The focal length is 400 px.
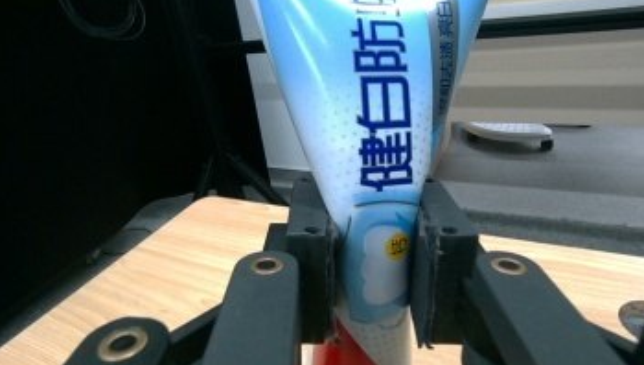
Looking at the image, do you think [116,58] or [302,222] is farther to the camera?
[116,58]

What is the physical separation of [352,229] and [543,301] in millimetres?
37

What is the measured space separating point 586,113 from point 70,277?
6.215ft

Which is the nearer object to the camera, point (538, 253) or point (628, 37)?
point (538, 253)

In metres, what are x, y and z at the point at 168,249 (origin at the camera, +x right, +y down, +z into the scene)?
(-0.192, 0.084, 0.505)

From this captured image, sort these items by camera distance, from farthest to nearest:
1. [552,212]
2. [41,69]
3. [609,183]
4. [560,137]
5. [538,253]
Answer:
[560,137]
[609,183]
[552,212]
[41,69]
[538,253]

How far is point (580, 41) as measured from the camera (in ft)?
3.789

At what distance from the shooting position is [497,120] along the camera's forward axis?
139.8 cm

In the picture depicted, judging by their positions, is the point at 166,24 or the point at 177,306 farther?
the point at 166,24

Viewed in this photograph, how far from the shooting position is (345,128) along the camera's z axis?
78 mm

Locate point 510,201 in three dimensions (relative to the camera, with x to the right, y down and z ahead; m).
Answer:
(0.716, 0.073, 1.502)

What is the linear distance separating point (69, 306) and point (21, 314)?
3.974 ft

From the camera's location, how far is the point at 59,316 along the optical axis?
42.5 cm

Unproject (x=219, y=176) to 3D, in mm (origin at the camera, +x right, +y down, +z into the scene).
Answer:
(-420, -27, 1658)

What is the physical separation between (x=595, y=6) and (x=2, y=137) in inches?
66.73

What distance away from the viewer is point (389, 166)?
0.264 feet

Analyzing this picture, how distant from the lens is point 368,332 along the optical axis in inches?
3.52

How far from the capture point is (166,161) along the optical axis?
1.602m

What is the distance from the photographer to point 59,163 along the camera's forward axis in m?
1.266

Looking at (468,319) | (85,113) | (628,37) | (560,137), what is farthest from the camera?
(560,137)

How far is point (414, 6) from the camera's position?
0.076 metres

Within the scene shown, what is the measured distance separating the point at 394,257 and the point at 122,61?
152.1cm

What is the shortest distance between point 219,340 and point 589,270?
0.412m
